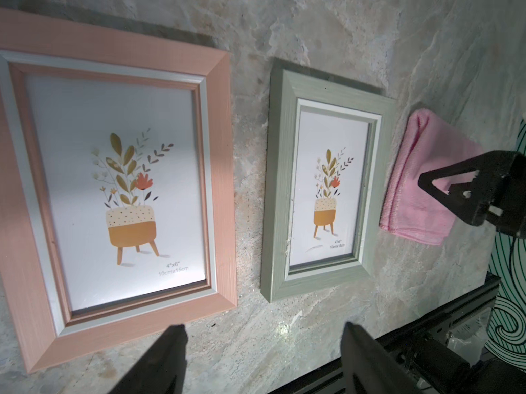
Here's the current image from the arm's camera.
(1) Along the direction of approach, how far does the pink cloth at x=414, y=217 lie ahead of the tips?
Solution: Approx. 222 millimetres
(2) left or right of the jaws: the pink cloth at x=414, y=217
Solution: Right
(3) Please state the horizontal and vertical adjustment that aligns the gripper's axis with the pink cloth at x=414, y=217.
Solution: 218 millimetres to the right / 73 millimetres down
